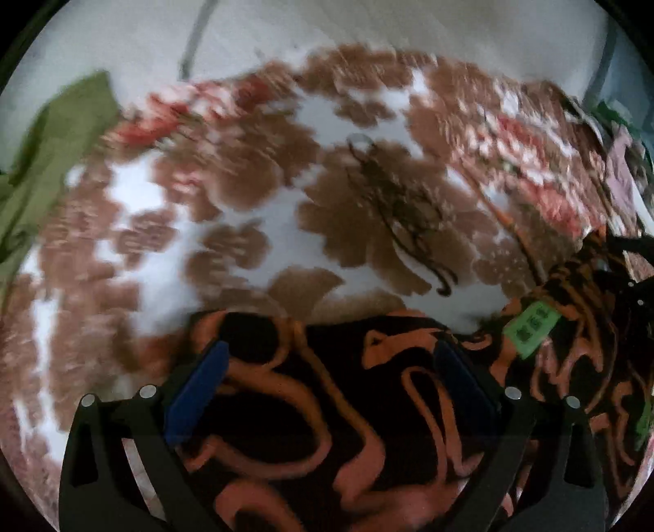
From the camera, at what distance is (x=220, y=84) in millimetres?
300

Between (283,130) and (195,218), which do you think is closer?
(195,218)

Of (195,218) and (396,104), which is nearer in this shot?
(195,218)

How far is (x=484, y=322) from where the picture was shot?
0.183 m

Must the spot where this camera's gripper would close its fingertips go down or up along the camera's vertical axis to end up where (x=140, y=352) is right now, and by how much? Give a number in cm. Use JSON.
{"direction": "down", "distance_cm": 3.2}

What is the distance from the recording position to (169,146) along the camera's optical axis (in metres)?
0.251

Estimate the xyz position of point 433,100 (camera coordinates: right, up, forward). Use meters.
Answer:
(0.176, 0.289, 0.329)

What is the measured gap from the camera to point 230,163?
0.252 meters

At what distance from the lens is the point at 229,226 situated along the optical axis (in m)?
0.223

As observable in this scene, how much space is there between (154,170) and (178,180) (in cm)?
4.7

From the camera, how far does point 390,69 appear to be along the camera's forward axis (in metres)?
0.330

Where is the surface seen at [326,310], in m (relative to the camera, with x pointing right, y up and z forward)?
(-0.003, -0.030, 0.187)

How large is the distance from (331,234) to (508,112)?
1.699 ft

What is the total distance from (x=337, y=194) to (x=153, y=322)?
21.4cm

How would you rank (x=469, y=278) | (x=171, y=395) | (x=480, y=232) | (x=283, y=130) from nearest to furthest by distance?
1. (x=171, y=395)
2. (x=469, y=278)
3. (x=480, y=232)
4. (x=283, y=130)

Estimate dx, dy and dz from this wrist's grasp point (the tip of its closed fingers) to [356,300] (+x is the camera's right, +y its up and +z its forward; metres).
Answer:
(0.020, 0.011, 0.062)

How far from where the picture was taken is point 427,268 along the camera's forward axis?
21.1 centimetres

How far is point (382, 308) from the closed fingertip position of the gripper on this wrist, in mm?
72

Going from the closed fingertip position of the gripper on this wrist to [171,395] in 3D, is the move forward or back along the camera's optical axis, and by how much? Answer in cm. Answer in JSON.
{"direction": "back", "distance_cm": 6.7}

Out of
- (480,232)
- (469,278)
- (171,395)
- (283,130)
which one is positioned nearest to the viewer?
(171,395)

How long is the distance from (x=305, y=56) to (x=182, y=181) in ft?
1.034

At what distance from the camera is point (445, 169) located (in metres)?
0.286

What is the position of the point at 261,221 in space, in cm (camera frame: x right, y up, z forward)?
(-6.4, 4.6, 22.5)

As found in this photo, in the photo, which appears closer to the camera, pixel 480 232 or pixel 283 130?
pixel 480 232

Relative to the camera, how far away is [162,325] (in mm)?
167

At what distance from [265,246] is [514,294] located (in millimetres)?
243

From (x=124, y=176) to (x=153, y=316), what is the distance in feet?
0.689
